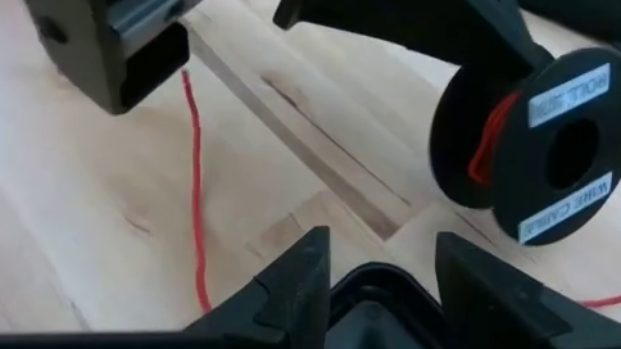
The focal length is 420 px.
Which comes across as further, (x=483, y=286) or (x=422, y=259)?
(x=422, y=259)

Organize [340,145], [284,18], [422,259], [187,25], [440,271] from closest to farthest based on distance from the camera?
[440,271], [284,18], [422,259], [340,145], [187,25]

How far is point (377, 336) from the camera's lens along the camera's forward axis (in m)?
0.13

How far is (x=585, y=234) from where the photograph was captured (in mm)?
168

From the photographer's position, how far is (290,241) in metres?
0.15

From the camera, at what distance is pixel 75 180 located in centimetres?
15.3

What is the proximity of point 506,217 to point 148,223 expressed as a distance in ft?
0.39

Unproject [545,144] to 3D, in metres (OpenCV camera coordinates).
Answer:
(0.073, -0.009, 0.122)

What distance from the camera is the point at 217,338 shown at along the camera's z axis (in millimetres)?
36

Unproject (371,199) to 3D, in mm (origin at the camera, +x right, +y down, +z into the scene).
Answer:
(25, 10, 164)

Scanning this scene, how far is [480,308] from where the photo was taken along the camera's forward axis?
76 mm

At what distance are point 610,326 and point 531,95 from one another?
0.08 meters

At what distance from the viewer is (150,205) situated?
0.495ft

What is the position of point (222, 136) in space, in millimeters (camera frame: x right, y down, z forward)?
(-35, -15, 173)

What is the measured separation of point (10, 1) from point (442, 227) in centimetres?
21.9

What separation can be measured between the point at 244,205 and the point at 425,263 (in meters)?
0.07

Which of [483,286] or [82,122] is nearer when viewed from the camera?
[483,286]

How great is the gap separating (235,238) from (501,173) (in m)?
0.09

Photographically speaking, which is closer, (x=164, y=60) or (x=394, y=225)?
(x=164, y=60)

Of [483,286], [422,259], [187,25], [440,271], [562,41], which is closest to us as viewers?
[483,286]

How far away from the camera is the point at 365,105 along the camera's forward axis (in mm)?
195

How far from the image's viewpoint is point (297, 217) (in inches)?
6.12

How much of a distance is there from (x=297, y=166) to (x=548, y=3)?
0.22 meters
